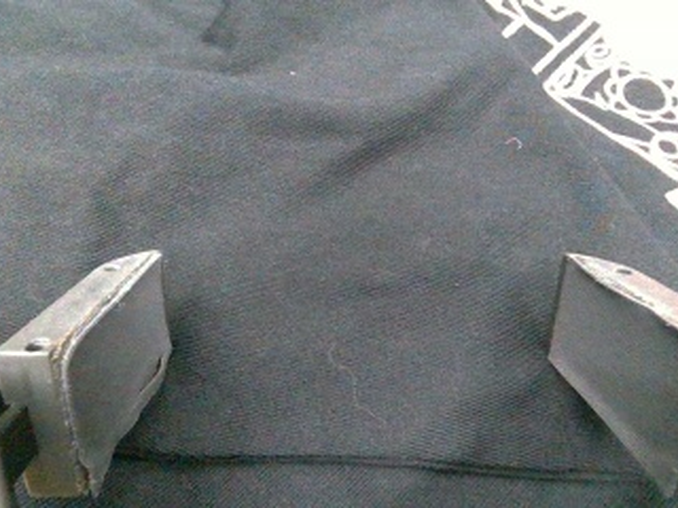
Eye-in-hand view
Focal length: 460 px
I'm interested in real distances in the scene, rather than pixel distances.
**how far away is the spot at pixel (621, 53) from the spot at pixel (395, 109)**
8.4 centimeters

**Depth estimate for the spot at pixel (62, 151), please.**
11.0 centimeters

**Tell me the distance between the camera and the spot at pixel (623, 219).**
11.6 centimeters

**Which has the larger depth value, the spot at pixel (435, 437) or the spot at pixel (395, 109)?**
The spot at pixel (395, 109)

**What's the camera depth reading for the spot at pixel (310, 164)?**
12.0 centimeters

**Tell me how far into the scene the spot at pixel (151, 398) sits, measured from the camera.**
9.3 centimeters

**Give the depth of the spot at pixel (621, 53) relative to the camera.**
15.2 centimeters

